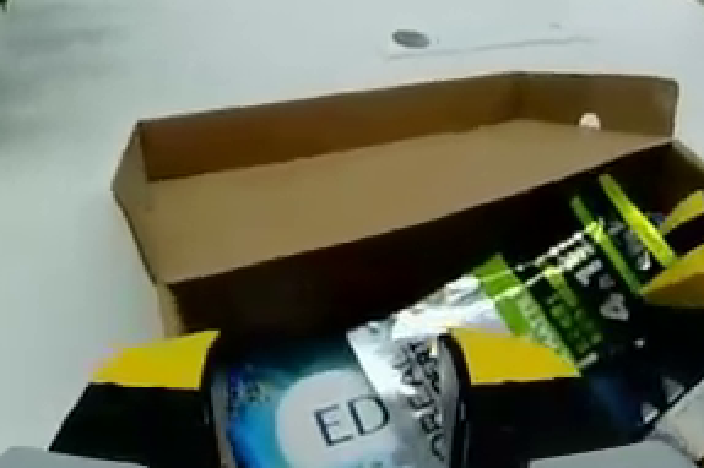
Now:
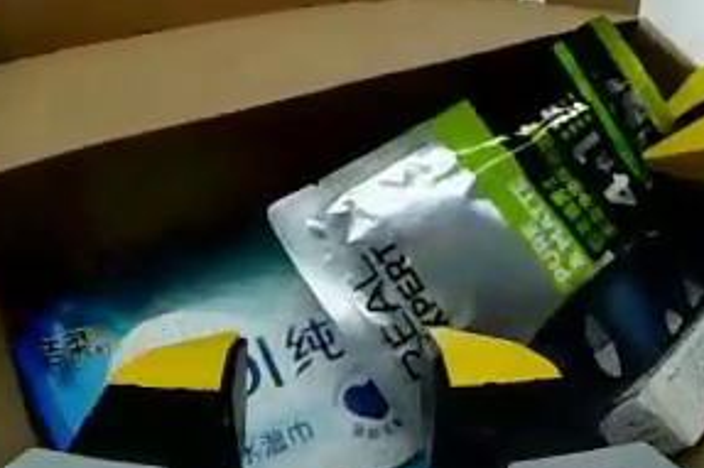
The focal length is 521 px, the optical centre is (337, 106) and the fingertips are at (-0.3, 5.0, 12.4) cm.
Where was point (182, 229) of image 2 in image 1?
[308, 319]
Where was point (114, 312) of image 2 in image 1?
[278, 371]
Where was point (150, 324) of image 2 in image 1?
[305, 380]
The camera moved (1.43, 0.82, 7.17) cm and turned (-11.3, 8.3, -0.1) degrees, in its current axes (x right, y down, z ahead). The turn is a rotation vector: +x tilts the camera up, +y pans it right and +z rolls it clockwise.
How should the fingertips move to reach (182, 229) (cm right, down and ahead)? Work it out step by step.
In image 1: (308, 319)
Lens distortion: too large to triangulate
Depth: about 15.6 cm
Right of the camera: about -4.9 cm
Down from the camera: about 3.9 cm
From the fingertips = (right, down, depth) - fingertips = (-4.9, 3.9, 15.6) - (-0.3, 5.0, 12.4) = (-4.6, -1.1, 3.2) cm
Would closing now pinch that exact spot? no
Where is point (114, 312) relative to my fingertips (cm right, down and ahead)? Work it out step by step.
In image 1: (278, 371)
Lens distortion: too large to triangulate
Depth: about 14.5 cm
Right of the camera: about -7.1 cm
Down from the camera: about 6.5 cm
From the fingertips = (right, down, depth) - fingertips = (-7.1, 6.5, 14.5) - (-0.3, 5.0, 12.4) = (-6.8, 1.5, 2.1) cm
Would closing now pinch that exact spot? no
